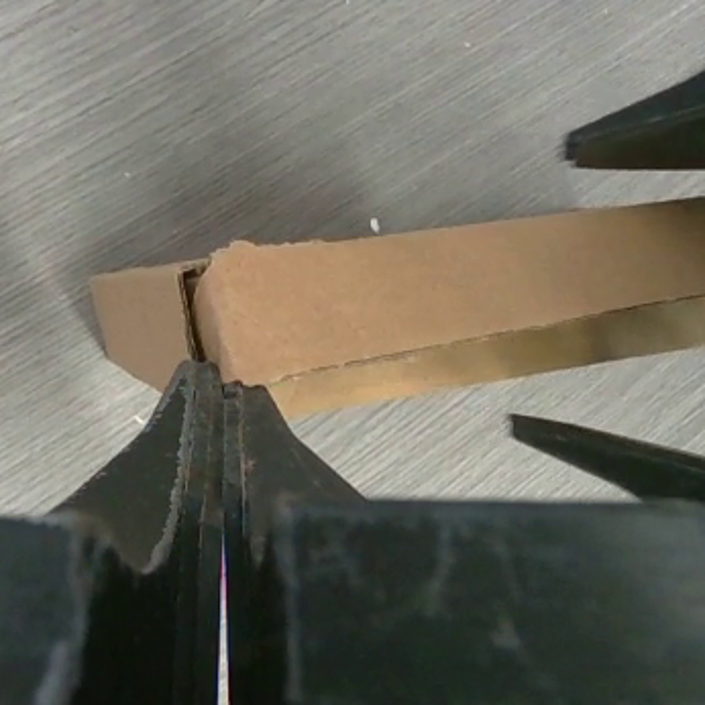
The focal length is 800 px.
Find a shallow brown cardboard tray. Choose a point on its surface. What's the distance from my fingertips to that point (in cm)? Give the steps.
Where the fingertips would meet: at (220, 387), depth ≈ 14.9 cm
Shallow brown cardboard tray: at (339, 324), depth ≈ 14.5 cm
Ahead = object depth − fingertip depth = 14.5 − 14.9 = -0.4 cm
Right of the fingertips ≈ 2.2 cm
Down from the fingertips ≈ -1.2 cm
Straight-line distance = √(ahead² + right² + down²) = √((-0.4)² + 2.2² + (-1.2)²) = 2.5 cm
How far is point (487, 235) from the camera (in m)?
0.161
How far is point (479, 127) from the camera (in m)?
0.317
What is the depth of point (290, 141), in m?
0.293
